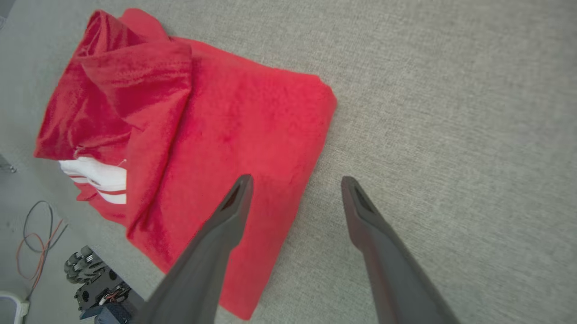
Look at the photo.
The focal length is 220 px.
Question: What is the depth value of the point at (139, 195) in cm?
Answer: 14.5 centimetres.

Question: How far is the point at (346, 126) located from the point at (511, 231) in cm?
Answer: 10.7 centimetres.

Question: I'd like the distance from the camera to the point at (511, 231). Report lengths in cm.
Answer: 11.4 centimetres.

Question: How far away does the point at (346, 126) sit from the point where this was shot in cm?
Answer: 14.5 centimetres.

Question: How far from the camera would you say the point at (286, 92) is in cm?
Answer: 12.8 centimetres.

